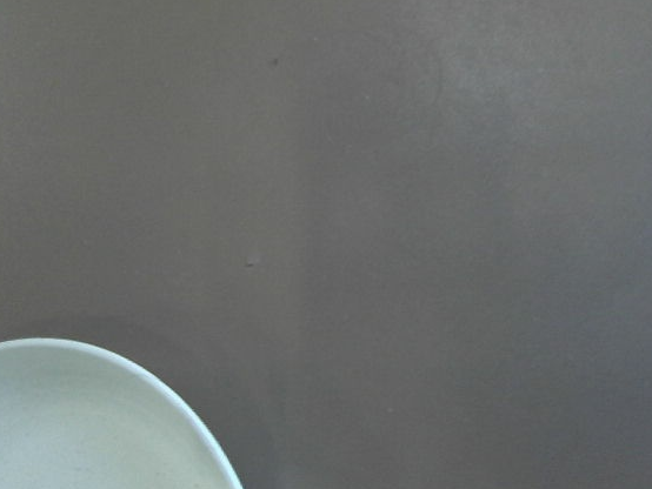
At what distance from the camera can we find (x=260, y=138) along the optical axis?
243 mm

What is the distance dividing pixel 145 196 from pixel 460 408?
0.16 metres

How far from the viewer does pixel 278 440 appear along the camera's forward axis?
0.685 ft

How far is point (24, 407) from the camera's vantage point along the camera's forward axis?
0.23 meters

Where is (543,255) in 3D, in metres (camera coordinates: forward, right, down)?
(0.201, 0.081, 0.004)

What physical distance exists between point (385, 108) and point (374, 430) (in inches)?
5.14

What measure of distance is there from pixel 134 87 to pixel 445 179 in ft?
0.52

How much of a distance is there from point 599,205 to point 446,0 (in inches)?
4.39

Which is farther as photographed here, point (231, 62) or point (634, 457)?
point (231, 62)

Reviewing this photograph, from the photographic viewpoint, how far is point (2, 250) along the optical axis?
26.3cm

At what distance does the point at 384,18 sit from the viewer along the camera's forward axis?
0.795 feet

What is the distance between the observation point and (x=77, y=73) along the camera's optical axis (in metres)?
0.28

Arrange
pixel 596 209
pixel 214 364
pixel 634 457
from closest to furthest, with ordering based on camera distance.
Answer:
pixel 634 457
pixel 596 209
pixel 214 364

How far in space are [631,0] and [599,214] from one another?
9.3 cm

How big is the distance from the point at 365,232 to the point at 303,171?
0.129ft

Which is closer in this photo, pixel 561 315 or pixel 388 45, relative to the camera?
pixel 561 315

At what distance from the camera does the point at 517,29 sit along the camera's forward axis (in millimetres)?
225

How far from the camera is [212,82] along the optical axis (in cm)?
25.6

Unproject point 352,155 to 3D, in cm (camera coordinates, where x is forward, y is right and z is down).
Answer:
(23.0, 1.1, -3.8)

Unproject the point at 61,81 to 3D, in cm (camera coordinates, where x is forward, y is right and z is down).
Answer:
(27.9, -13.4, -8.3)

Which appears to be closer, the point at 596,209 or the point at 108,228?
the point at 596,209

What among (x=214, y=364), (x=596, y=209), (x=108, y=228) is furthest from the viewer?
(x=108, y=228)

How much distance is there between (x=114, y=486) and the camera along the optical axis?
0.22 metres
